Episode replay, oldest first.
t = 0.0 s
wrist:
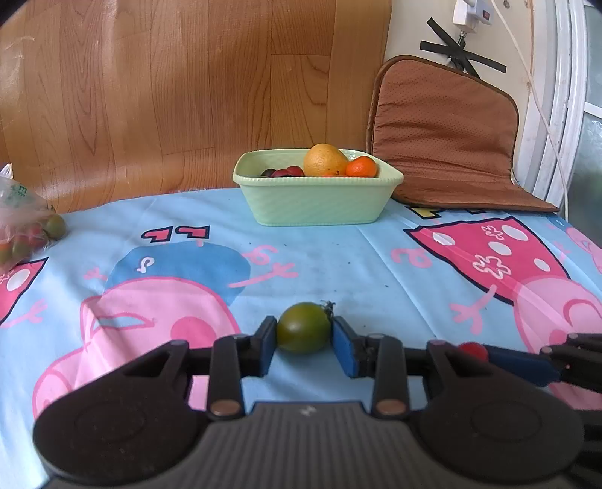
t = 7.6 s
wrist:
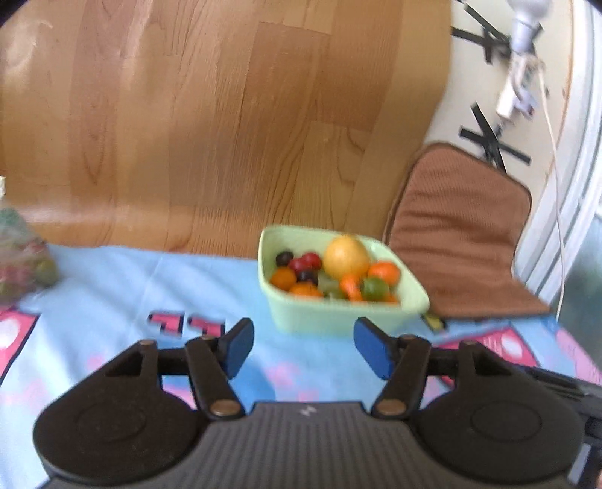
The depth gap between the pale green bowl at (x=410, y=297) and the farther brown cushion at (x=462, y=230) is 16.4 centimeters.
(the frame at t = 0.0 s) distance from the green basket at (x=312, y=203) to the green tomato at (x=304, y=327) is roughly 14.8 centimeters
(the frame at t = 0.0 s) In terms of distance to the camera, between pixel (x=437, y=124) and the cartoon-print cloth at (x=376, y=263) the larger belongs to pixel (x=437, y=124).
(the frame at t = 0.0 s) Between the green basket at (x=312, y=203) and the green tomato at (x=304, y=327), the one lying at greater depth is the green basket.
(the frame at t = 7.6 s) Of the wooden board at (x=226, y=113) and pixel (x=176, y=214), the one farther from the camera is pixel (x=176, y=214).
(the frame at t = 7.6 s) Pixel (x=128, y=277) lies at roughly 27.1 centimeters from the camera.
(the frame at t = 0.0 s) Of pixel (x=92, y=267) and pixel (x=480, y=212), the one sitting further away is pixel (x=480, y=212).
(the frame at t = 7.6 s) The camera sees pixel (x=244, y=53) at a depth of 26.1 centimeters.
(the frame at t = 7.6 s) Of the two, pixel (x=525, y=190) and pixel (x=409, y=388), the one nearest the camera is pixel (x=409, y=388).
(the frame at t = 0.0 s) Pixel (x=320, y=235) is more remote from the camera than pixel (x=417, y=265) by 3.7 centimeters.
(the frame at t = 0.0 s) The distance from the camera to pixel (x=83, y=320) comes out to 14.9 centimeters.
